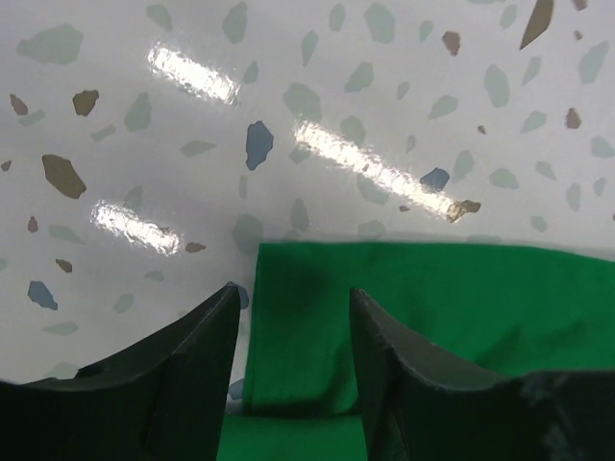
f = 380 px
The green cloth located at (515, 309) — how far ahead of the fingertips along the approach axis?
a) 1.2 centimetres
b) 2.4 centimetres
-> b
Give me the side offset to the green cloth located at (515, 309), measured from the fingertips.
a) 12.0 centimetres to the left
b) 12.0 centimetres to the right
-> b
